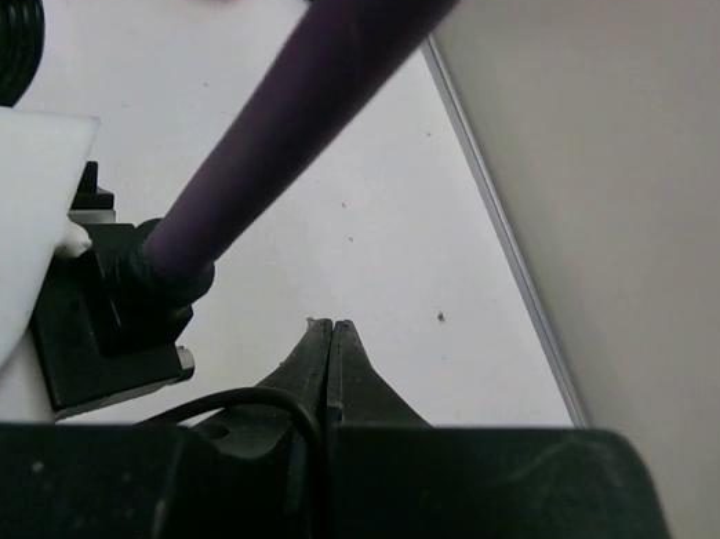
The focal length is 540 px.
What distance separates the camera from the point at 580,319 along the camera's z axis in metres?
0.703

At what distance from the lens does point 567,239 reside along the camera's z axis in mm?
698

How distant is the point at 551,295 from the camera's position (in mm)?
733

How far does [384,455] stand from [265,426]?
0.048 m

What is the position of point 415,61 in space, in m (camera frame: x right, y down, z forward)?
(0.078, -0.290, 0.749)

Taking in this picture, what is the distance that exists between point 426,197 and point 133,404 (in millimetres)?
411

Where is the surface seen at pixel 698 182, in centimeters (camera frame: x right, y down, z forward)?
(35.2, -9.0, 56.0)

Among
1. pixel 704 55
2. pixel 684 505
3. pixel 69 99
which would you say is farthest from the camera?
pixel 684 505

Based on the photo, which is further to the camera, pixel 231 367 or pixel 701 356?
pixel 701 356

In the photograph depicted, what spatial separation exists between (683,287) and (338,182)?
1.301ft

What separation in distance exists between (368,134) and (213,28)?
0.694 feet

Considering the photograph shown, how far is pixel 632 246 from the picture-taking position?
0.630 metres

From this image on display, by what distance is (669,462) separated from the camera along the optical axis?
2.096 feet

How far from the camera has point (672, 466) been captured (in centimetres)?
63.7

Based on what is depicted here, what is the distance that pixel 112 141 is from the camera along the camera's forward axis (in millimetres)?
487

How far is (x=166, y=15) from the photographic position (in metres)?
0.559

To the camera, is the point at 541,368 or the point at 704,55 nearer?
the point at 704,55

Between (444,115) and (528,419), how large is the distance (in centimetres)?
41.2

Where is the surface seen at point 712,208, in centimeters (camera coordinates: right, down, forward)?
(36.2, -6.2, 55.4)

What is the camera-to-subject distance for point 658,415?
64.0 cm

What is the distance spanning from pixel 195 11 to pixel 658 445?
730mm

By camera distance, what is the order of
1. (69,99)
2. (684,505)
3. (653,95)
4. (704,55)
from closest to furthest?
(69,99) → (704,55) → (653,95) → (684,505)

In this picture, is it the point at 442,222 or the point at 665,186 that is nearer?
the point at 665,186
